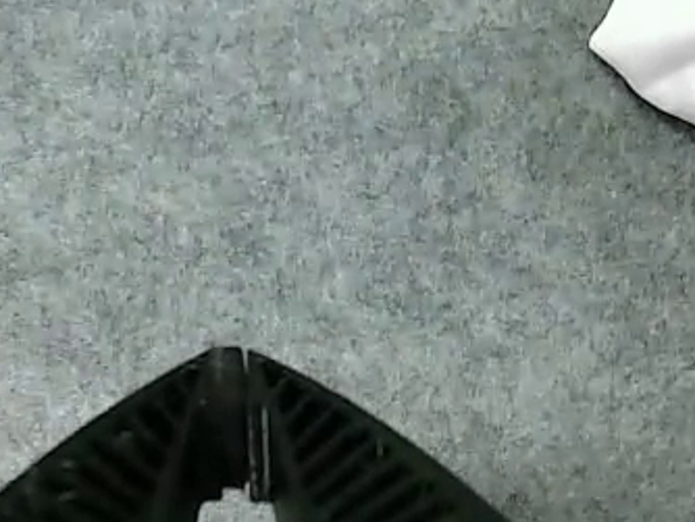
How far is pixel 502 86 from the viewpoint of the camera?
0.234 metres

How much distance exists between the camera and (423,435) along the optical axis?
9.58 inches

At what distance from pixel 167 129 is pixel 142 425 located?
0.432 feet

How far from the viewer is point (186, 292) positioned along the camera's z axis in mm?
236

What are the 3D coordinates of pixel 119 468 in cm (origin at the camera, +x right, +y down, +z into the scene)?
(-2.5, 2.3, 10.5)

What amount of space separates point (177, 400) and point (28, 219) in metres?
0.130

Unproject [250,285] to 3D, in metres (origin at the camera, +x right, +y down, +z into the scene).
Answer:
(-0.024, 0.006, 0.237)

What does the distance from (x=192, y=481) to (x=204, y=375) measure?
0.053 feet

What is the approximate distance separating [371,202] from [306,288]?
0.027 meters

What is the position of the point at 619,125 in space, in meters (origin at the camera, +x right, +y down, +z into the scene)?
(0.066, -0.033, 0.236)

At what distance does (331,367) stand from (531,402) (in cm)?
5.1

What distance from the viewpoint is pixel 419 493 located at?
0.101 meters

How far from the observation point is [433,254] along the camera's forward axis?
0.781 feet

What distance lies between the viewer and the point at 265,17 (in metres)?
0.229

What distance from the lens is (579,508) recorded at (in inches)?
9.72

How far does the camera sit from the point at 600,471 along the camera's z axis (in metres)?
0.246

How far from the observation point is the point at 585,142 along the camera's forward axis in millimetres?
236

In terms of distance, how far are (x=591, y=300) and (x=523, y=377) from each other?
0.084ft
